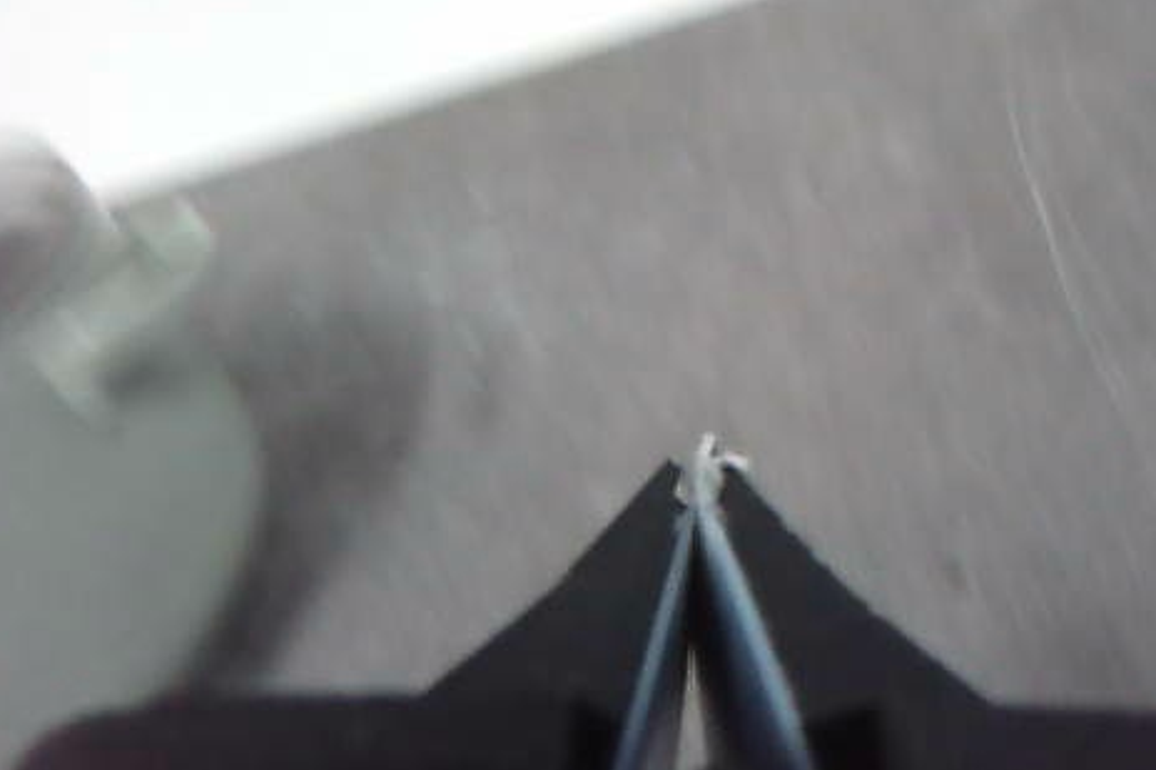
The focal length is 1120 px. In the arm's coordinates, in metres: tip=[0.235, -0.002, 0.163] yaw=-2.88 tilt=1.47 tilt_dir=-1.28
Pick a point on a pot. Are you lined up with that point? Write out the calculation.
Pot: pixel (38, 497)
Spot straight below the gripper: below the picture
Error right in the picture ≈ -0.201 m
Error up in the picture ≈ 0.142 m
Picture right, in the arm's axes = (cos(yaw), sin(yaw)) = (cos(-2.88), sin(-2.88)) = (-0.966, -0.259)
Picture up, in the arm's axes = (-sin(yaw), cos(yaw)) = (0.259, -0.966)
Move = error right * picture right + error up * picture up = -0.201 * (-0.966, -0.259) + 0.142 * (0.259, -0.966) = (0.231, -0.085) m
New position = tip + move = (0.235, -0.002) + (0.231, -0.085) = (0.466, -0.087) m
Length of the move = sqrt(0.231^2 + (-0.085)^2) = 0.246 m
Lined up (within 0.02 m)? 0.246 >= 0.02, so no
